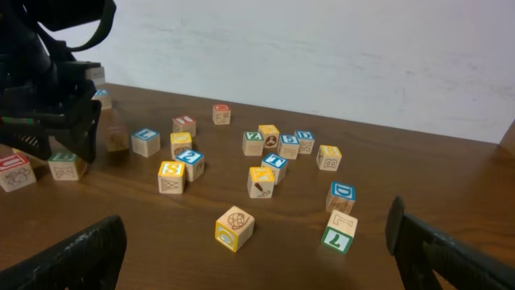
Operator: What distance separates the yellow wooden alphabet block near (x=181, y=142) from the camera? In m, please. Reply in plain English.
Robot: About 0.389 m from the camera.
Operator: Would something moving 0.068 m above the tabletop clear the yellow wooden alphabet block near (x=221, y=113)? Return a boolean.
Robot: True
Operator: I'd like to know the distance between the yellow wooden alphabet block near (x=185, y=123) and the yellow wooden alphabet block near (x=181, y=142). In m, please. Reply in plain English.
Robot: The distance is about 0.059 m.
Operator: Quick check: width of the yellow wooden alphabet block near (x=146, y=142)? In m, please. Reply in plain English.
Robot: Probably around 0.039 m.
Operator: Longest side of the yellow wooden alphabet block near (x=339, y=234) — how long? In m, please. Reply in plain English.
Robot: Approximately 0.041 m.
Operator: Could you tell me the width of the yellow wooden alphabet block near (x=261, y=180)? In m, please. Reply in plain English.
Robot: Roughly 0.035 m.
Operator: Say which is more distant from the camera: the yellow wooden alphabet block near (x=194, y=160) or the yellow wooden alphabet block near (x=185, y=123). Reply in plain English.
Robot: That would be the yellow wooden alphabet block near (x=185, y=123).
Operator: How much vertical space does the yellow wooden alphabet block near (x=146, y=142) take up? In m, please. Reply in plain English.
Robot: Its top is 0.032 m up.
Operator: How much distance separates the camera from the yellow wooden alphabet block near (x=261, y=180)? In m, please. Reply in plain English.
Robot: The camera is 0.338 m from the yellow wooden alphabet block near (x=261, y=180).
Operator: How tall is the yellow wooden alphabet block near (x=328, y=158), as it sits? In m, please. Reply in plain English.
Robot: I'd say 0.030 m.
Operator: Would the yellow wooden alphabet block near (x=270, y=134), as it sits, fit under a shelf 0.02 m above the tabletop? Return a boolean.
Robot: False
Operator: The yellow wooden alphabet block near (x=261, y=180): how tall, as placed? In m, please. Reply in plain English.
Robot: It's 0.033 m tall.
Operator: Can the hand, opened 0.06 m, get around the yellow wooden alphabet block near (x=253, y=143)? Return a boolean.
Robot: True
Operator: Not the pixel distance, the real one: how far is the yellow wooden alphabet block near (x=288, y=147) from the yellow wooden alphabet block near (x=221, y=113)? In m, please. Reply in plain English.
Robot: I get 0.154 m.
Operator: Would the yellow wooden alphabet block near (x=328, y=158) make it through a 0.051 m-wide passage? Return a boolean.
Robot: True
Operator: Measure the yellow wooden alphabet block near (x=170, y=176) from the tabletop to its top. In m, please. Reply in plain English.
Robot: I'd say 0.032 m.
